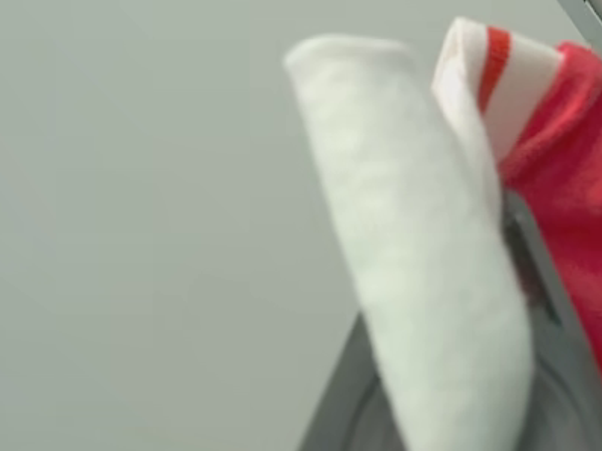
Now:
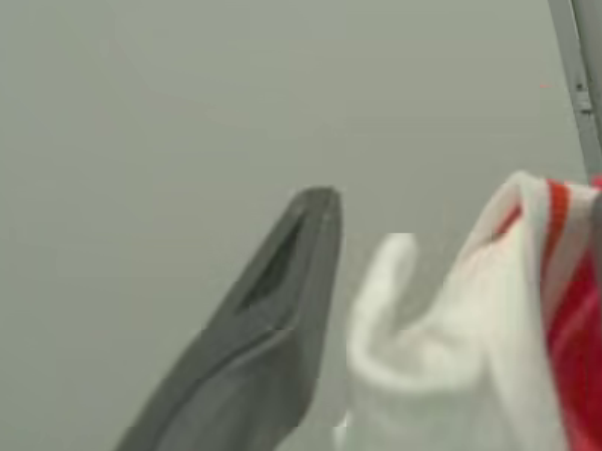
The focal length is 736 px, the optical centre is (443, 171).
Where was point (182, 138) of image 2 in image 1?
[311, 340]
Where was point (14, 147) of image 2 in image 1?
[167, 419]
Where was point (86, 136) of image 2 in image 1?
[226, 379]
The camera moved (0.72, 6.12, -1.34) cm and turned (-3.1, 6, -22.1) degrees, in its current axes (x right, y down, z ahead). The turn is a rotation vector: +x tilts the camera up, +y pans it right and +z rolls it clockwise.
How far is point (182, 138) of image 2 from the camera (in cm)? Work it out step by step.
Same point in image 1: (311, 340)
Lens distortion: small
Corrected for the turn = (311, 340) rotated by (3.1, -6, 22.1) degrees = (185, 226)
Disparity in y = 226 - 138 = 88 px
Pixels from centre = 226 - 171 = 55 px
Depth = (focal length * move down - pixels from centre * move ahead) / disparity = (736 * 6.12 - 55 * (-1.34)) / 88 = (4504.32 - (-73.7)) / 88 = 4578.02 / 88 = 52.0 cm
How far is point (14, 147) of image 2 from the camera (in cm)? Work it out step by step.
Same point in image 1: (167, 419)
Lens distortion: too large to triangulate
Depth ~ 45.3 cm
